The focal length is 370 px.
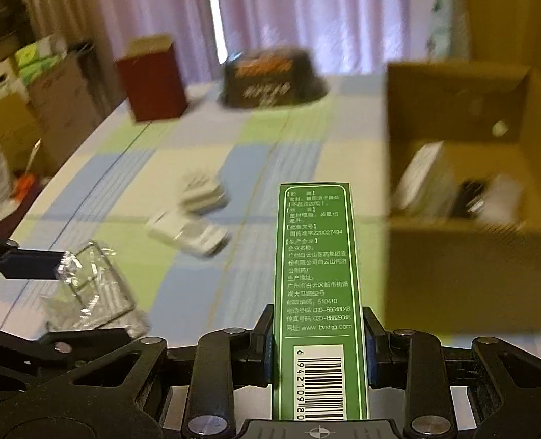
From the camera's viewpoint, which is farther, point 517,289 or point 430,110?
point 430,110

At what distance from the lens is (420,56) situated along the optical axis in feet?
4.039

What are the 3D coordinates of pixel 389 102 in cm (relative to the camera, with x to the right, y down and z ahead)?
(16.3, -16.5, 49.7)

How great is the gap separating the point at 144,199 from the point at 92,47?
5.078ft

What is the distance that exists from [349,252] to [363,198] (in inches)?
13.35

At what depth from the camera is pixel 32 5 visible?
153.7 cm

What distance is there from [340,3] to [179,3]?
69.9 cm

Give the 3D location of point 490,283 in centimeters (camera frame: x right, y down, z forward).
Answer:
(15.7, 4.6, 24.0)

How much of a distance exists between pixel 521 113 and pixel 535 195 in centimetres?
13.2

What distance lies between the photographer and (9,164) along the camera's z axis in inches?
46.60

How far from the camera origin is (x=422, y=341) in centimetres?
8.8

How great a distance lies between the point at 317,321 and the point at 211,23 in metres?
1.669

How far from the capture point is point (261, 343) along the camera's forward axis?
10.6 cm

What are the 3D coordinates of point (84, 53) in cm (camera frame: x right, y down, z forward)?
(-92.9, -80.1, 158.1)

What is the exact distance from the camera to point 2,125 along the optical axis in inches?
43.02

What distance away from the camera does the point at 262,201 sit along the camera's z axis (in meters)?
0.482

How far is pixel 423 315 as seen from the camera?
28.2 cm

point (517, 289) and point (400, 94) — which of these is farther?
point (400, 94)

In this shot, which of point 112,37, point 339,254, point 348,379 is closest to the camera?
point 348,379

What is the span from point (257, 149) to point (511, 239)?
42.3 cm

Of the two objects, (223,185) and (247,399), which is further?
(223,185)

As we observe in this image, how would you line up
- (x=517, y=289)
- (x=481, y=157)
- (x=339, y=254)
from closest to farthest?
(x=339, y=254)
(x=517, y=289)
(x=481, y=157)

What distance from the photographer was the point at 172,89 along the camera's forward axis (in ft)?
2.223
